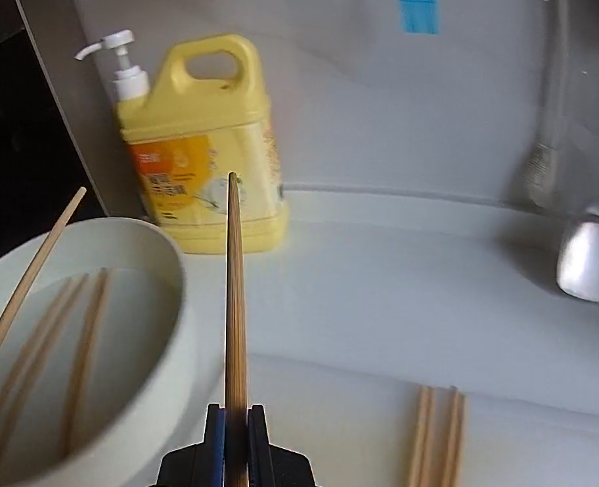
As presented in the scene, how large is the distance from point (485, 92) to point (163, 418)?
0.386 metres

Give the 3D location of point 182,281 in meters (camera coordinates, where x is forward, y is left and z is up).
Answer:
(0.274, 0.082, -0.026)

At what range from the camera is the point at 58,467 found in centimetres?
16.2

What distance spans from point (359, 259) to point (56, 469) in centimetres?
31.8

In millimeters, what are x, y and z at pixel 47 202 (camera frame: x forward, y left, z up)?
(427, 302, 64)

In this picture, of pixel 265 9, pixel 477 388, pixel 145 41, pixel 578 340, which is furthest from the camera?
pixel 145 41

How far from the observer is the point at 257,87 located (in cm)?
32.3

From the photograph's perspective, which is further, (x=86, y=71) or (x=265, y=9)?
(x=86, y=71)

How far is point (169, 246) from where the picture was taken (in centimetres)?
31.8

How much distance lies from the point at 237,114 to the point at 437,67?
0.189m

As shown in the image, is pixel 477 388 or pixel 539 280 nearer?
pixel 477 388

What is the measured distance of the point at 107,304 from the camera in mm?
344

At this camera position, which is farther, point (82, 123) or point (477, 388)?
point (82, 123)

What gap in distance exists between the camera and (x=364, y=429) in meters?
0.241

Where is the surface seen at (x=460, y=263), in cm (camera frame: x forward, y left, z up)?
(37.9, -15.9, -1.4)

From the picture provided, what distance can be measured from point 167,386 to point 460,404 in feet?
0.635

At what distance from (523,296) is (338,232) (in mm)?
202

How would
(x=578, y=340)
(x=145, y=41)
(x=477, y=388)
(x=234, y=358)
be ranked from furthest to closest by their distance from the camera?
(x=145, y=41), (x=578, y=340), (x=477, y=388), (x=234, y=358)

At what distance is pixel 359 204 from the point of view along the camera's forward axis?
0.432m

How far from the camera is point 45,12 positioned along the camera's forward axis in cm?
30.8

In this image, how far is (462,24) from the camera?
30.6cm

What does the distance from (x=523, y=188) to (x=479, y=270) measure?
106 mm

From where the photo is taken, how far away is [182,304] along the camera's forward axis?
0.832 feet
